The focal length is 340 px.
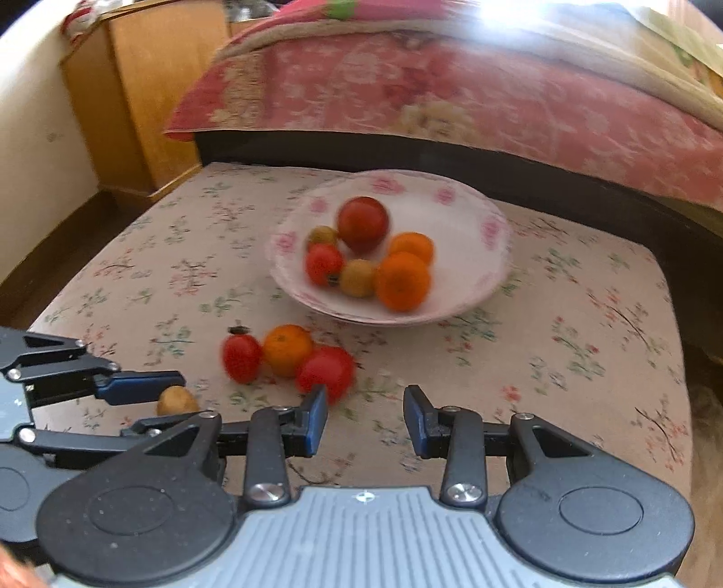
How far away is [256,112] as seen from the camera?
352 millimetres

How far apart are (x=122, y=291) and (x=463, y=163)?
0.35 m

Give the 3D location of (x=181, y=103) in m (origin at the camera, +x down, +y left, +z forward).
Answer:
(-0.301, 0.262, 0.359)

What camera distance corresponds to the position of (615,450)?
14.3cm

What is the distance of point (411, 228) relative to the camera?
0.27m

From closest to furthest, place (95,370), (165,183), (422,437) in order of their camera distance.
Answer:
1. (422,437)
2. (95,370)
3. (165,183)

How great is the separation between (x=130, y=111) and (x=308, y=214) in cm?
66.6

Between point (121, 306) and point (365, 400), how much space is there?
235 millimetres

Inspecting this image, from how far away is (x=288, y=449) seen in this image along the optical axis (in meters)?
0.09

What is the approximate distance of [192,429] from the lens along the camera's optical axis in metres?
0.08

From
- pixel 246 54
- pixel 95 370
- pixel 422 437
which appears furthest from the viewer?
pixel 246 54

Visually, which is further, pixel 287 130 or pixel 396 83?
pixel 287 130

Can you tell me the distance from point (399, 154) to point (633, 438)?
323mm

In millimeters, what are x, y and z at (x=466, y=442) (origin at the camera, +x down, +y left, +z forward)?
(32, -25, 76)

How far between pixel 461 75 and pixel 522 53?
0.215 ft

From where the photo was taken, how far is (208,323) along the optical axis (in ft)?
0.76

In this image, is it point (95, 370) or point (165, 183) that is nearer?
point (95, 370)

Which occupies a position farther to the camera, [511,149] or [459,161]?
[459,161]

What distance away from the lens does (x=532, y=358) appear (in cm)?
19.2

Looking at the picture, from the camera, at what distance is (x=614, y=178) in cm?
22.7

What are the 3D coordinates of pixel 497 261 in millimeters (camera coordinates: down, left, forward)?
(-36, -90, 213)

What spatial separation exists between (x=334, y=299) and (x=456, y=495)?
17.5cm

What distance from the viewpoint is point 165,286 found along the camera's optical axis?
260mm
